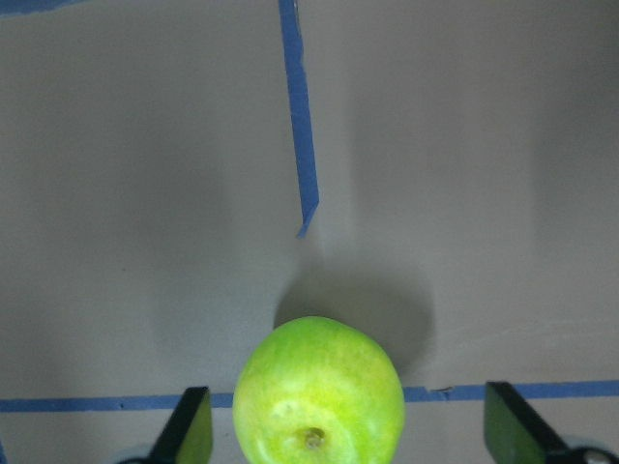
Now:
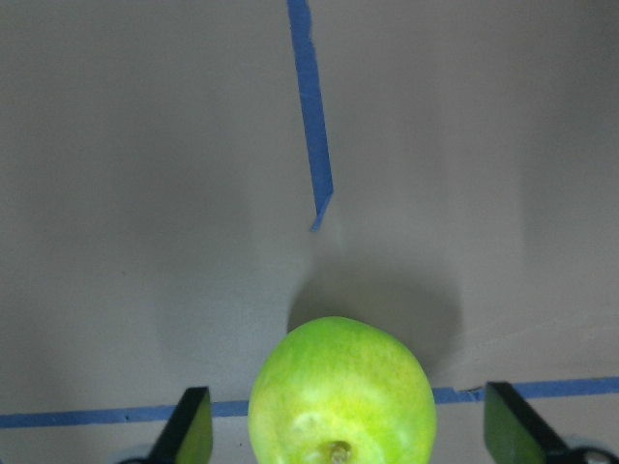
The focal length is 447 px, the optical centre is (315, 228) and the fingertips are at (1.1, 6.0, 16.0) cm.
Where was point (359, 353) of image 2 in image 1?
[335, 349]
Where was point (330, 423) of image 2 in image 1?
[305, 411]
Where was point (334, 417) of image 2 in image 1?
[309, 405]
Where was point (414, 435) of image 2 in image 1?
[381, 424]
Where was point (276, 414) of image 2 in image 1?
[257, 401]
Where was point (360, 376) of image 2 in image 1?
[334, 369]
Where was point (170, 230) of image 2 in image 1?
[168, 231]
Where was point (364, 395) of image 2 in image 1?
[336, 386]
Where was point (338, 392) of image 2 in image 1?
[313, 383]
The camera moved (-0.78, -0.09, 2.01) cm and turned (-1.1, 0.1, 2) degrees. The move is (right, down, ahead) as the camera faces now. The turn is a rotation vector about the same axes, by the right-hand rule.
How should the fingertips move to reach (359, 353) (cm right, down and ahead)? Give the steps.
Same point in image 1: (335, 349)
Lens distortion: small
With the camera's turn undone = (335, 349) rotated by (1.1, -0.1, -2) degrees = (338, 339)
Shift in x = 338 - 359 = -21 px
Pixels from centre = 338 - 315 = 23 px
Depth = (focal length * move right - pixels from centre * move ahead) / shift = (447 * (-0.78) - 23 * 2.01) / (-21) = (-348.66 - 46.23) / (-21) = -394.89 / (-21) = 18.8 cm
Right of the camera = (x - centre x) * depth / focal length = (359 - 315) * 18.8 / 447 = 1.9 cm
Down from the camera = (y - centre y) * depth / focal length = (353 - 228) * 18.8 / 447 = 5.3 cm
From the fingertips = (right, down, depth) - fingertips = (1.9, 5.3, 18.8) - (1.1, 6.0, 16.0) = (0.8, -0.7, 2.8) cm
Between the fingers? no
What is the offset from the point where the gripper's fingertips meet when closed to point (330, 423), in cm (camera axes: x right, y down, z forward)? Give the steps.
Same point in image 1: (305, 411)
Lens distortion: small
With the camera's turn undone = (305, 411) rotated by (1.1, -0.1, -2) degrees = (310, 401)
Shift in y = 401 - 423 = -22 px
Pixels from centre = 401 - 228 = 173 px
Depth = (focal length * move down - pixels from centre * move ahead) / shift = (447 * (-0.09) - 173 * 2.01) / (-22) = (-40.23 - 347.73) / (-22) = -387.96 / (-22) = 17.6 cm
Right of the camera = (x - centre x) * depth / focal length = (330 - 315) * 17.6 / 447 = 0.6 cm
Down from the camera = (y - centre y) * depth / focal length = (423 - 228) * 17.6 / 447 = 7.7 cm
From the fingertips = (right, down, depth) - fingertips = (0.6, 7.7, 17.6) - (1.1, 6.0, 16.0) = (-0.5, 1.7, 1.6) cm
Between the fingers? no
